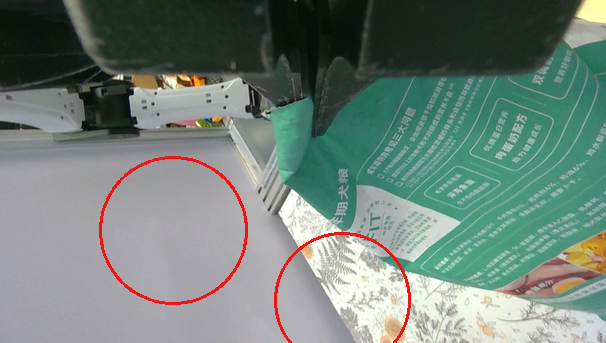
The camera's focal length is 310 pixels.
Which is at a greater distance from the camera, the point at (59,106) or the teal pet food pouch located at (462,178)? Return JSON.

{"result": "point at (59,106)"}

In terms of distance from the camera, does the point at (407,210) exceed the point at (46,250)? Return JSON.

{"result": false}

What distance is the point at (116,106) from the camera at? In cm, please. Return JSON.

{"result_cm": 49.0}

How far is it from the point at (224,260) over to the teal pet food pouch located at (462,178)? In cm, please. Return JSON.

{"result_cm": 56.7}

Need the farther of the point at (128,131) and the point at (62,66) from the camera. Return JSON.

{"result": "point at (128,131)"}

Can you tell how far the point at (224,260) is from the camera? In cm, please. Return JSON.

{"result_cm": 64.2}

